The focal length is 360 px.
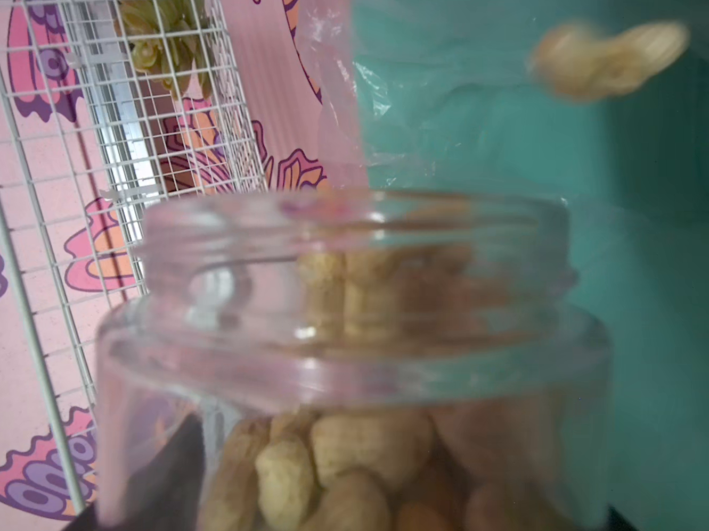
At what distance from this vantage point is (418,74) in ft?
0.586

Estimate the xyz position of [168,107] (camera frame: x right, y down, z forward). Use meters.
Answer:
(-0.152, -0.122, 0.287)

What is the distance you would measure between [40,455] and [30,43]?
30.4cm

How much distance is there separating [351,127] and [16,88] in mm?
277

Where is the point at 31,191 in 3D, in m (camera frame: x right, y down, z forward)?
(-0.241, -0.052, 0.264)

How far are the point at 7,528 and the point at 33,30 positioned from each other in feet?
1.193

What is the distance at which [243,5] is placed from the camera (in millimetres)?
314

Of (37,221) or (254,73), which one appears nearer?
(37,221)

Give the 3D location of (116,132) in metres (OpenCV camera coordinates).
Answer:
(-0.174, -0.091, 0.257)

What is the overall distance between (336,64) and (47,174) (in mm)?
256

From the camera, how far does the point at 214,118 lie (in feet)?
1.005

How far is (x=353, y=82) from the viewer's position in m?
0.174

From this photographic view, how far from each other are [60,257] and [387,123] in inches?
10.88

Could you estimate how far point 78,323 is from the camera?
0.950ft

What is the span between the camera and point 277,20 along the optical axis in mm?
323

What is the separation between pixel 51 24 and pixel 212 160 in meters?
0.149

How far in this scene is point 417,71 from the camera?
178mm

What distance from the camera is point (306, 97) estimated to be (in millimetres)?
332

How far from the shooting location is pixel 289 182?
13.03 inches
